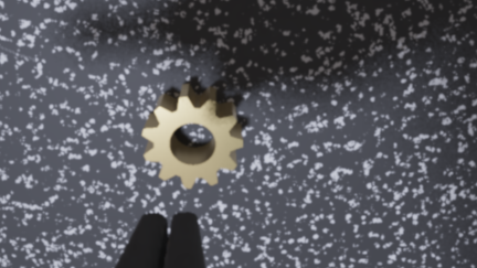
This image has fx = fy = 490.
Query: Robot, is the gear at (188, 156) under 13 cm from your finger tips? Write 1 for yes and 0 for no.
Result: 1
Query: How far in front of the end effector tip, along its axis, is point (159, 21)? Tell me briefly.
Result: 6.5 cm from the fingertips.
Query: Along the gripper's pointing direction, would point (231, 77) lie beyond a 4.3 cm advance? Write 1 for yes and 0 for no.
Result: 1
Query: Does point (231, 77) lie on the left-hand or right-hand side of the gripper? Tell me briefly.
Result: My answer: right.
Query: Distance of point (187, 24) from the gripper fingertips? Answer in a sentence.
Result: I estimate 7.1 cm.
Query: On the wrist camera, does the arm need to shift up or down to be pointed dead at point (159, 21)? Answer in a sentence.
Result: I'd say up.
Query: How far across, left or right, is point (159, 21) from the jaws? Tell me briefly.
Result: From here, 0.8 cm left.
